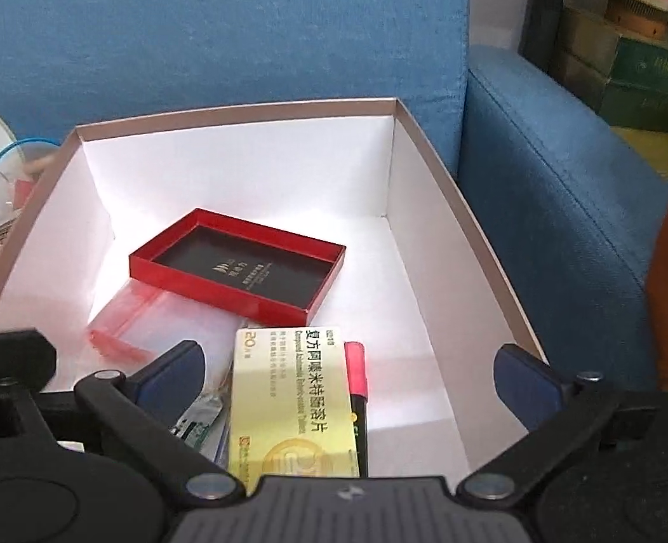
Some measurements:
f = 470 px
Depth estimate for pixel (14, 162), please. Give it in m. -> 0.350 m
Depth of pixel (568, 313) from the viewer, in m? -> 0.256 m
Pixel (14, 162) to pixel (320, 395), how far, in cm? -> 33.9 cm
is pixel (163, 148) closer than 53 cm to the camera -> yes
